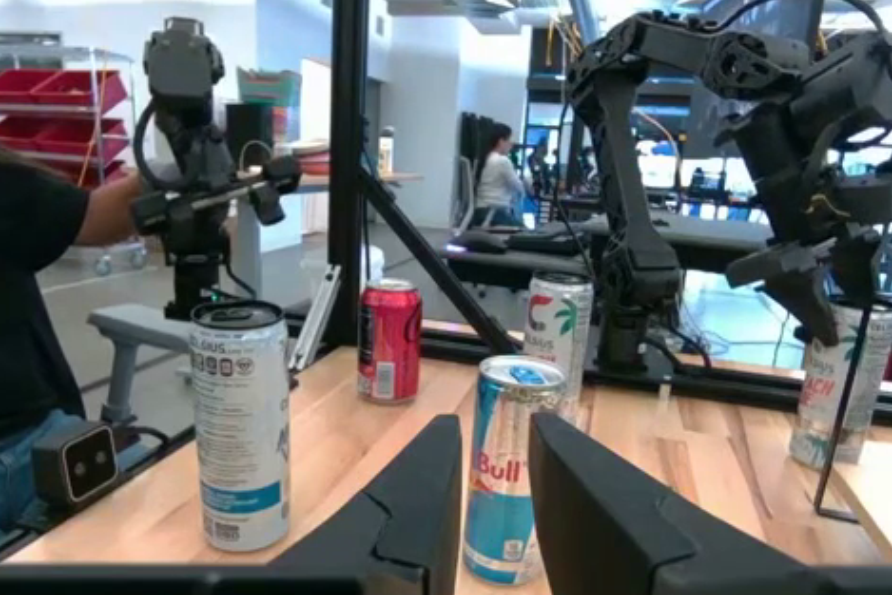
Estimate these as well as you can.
> You're trying to reach the white can at 554,333. Move left or right?
[a] right
[b] left
a
> Determine the axial distance between the fingertips and the white can at 554,333.
[a] 51 inches
[b] 29 inches
[c] 16 inches
c
